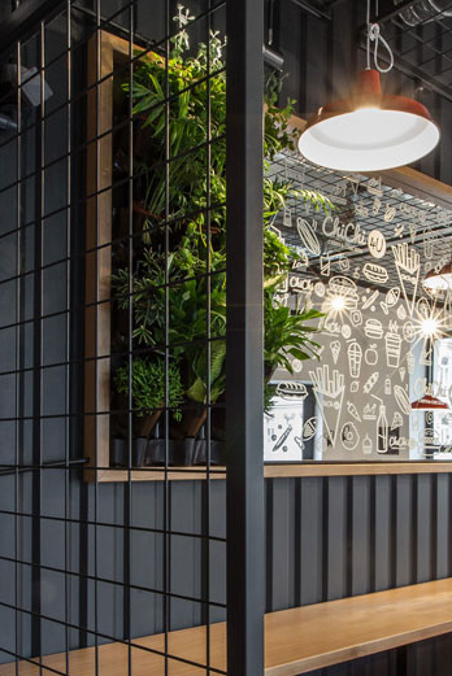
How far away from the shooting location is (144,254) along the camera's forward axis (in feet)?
6.61

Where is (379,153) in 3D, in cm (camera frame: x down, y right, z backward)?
(-52, 45, -221)

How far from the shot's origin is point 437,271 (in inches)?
128

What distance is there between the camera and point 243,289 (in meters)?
1.09

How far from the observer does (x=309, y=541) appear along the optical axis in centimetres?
252

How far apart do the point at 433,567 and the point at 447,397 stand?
0.75 m

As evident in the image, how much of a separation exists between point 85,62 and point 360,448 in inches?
62.2

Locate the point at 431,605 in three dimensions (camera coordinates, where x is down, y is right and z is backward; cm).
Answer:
(96, 73, -249)

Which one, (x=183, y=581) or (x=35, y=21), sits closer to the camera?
(x=35, y=21)

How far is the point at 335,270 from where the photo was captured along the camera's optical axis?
2778mm

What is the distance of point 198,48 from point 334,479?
1.49 meters

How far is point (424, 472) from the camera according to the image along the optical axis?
2.96 metres

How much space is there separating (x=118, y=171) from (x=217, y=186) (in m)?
0.36

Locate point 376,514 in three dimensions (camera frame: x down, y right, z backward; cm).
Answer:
(70, 59, -278)

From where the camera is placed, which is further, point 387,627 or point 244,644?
point 387,627

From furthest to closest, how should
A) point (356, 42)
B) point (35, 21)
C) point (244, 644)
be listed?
point (356, 42) > point (35, 21) > point (244, 644)

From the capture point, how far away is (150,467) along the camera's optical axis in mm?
1919

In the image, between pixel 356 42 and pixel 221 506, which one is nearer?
pixel 221 506

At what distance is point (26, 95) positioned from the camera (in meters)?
1.90

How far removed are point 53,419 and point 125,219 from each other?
0.58m

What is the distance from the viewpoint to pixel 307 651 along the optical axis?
6.07ft

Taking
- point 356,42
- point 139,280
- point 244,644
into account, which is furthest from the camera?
point 356,42

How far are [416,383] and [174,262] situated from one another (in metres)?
1.55
